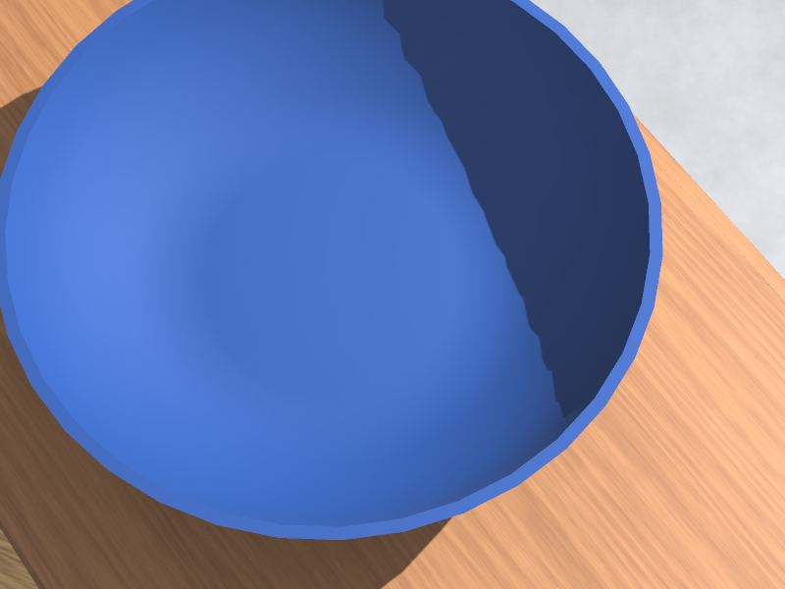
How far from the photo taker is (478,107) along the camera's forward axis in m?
0.455

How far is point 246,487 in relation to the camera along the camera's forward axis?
0.407 metres

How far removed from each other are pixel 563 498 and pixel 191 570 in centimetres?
8.9

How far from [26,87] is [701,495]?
20.3 cm

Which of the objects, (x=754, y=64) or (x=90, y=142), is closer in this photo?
(x=90, y=142)

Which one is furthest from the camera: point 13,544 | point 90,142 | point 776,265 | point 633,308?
point 776,265

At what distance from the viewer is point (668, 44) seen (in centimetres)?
197.7

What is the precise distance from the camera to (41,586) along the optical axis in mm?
977

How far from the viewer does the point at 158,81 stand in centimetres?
45.0

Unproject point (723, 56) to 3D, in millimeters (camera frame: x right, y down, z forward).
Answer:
(365, -262, 1971)

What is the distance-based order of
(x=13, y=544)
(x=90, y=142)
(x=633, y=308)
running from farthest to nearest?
(x=13, y=544) → (x=90, y=142) → (x=633, y=308)

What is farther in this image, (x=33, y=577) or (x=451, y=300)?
(x=33, y=577)

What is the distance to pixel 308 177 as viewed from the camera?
0.456 metres

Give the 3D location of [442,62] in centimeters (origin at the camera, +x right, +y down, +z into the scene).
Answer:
(1.3, -5.9, 45.6)

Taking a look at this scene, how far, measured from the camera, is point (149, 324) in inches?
17.16

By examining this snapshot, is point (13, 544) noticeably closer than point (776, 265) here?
Yes

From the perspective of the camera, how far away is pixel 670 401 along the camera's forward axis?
435 mm

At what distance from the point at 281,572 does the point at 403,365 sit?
0.058 m

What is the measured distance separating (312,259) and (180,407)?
52 millimetres

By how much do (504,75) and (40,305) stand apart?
12.9 centimetres

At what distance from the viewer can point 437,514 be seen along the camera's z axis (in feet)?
1.265

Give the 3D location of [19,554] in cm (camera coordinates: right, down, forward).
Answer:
(-19.2, 13.4, 92.0)

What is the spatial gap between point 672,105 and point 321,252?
1544mm
